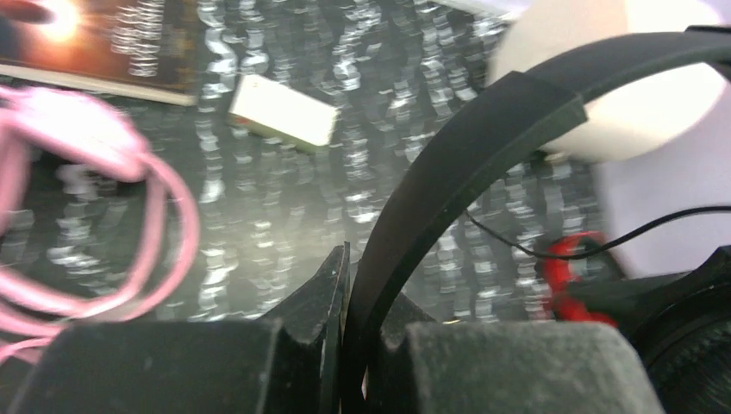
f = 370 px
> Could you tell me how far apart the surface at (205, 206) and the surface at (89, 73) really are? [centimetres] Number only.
17.6
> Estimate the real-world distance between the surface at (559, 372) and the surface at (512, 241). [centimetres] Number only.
62.1
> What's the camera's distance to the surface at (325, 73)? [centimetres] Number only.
51.9
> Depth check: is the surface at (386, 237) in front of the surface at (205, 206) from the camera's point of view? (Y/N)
Y
